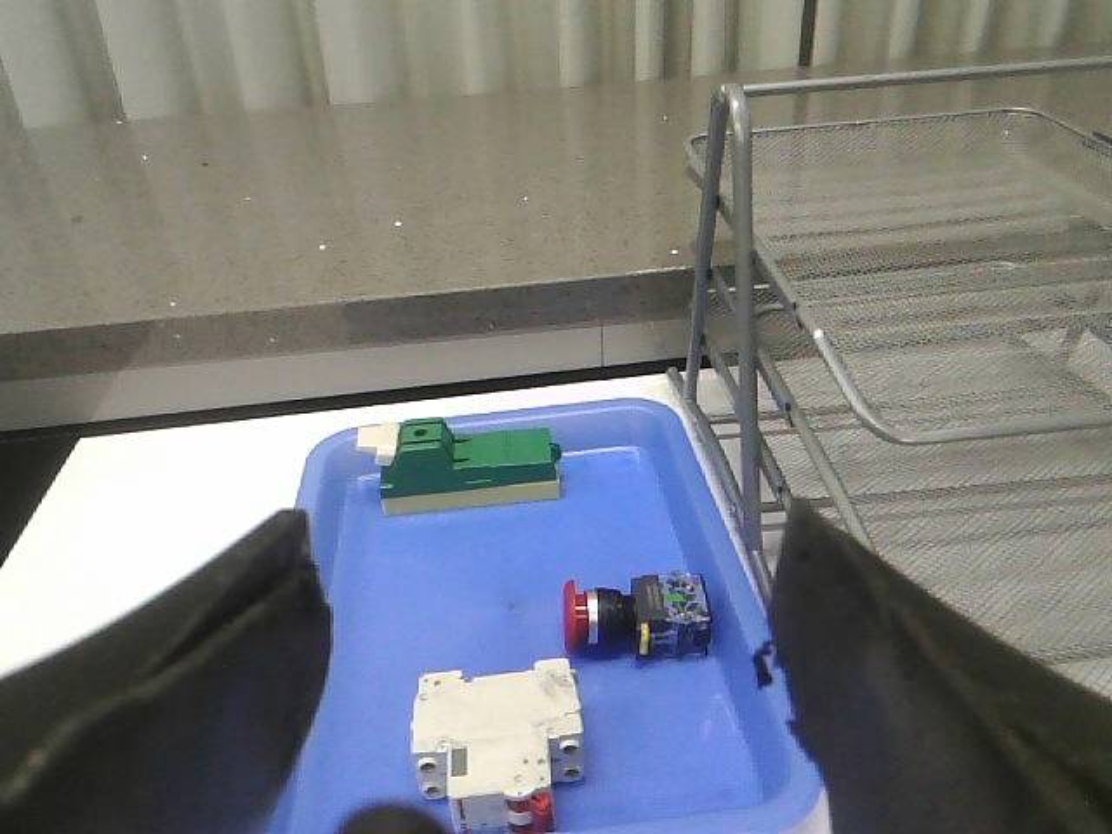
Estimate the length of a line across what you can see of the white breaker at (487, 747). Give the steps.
Physical size ≈ 7.4 cm
Opposite edges: (414, 756), (583, 736)
Apparent size = √((583 − 414)² + (756 − 736)²) = 170 px
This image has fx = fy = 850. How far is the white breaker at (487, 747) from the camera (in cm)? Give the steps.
Depth = focal length × physical size / apparent size = 850 × 7.4 / 170 = 37.0 cm
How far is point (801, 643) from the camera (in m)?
0.103
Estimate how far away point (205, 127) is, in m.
1.068
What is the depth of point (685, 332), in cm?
68.9
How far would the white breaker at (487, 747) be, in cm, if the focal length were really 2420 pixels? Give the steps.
Depth = focal length × physical size / apparent size = 2420 × 7.4 / 170 = 105.3 cm
